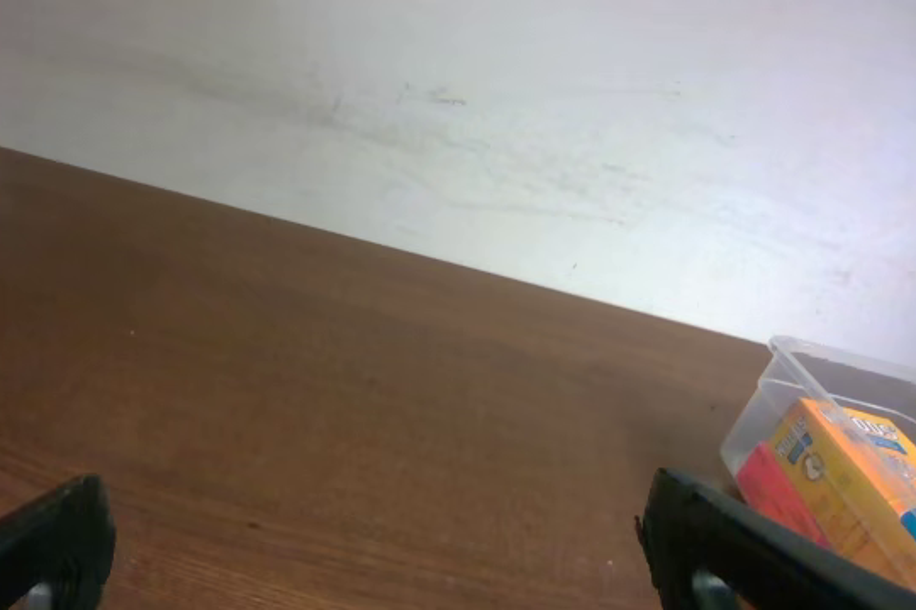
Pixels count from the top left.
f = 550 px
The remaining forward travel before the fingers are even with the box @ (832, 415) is 19.7 cm.
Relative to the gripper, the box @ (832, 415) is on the right.
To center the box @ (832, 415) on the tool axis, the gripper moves 27.1 cm to the right and 13.3 cm down.
